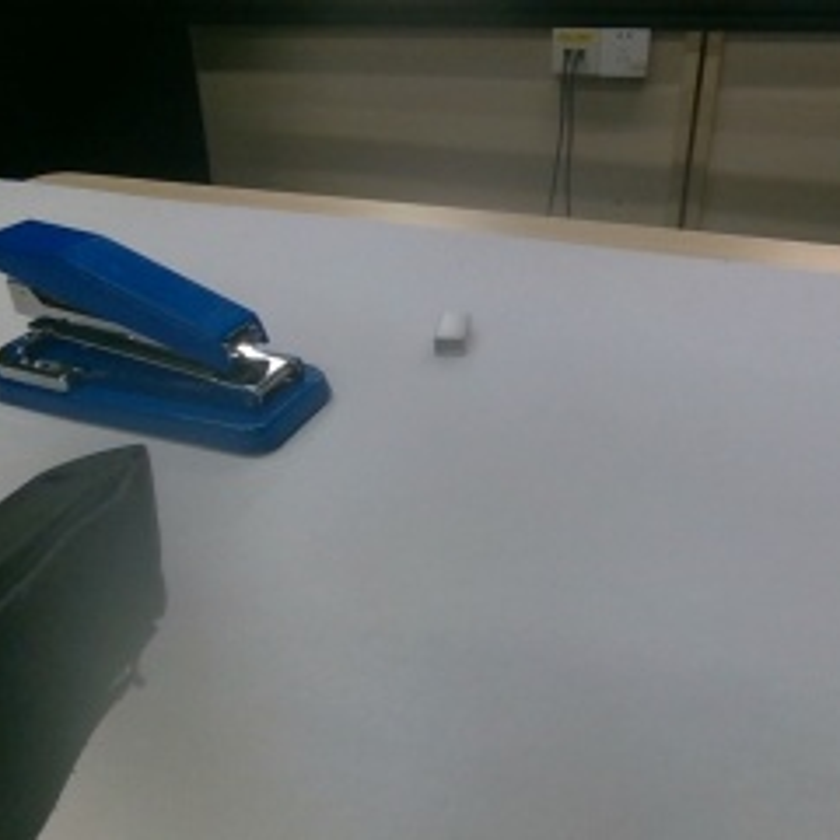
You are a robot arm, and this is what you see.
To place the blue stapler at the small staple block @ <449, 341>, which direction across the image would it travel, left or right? Right.
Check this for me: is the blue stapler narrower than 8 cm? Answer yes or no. Yes.
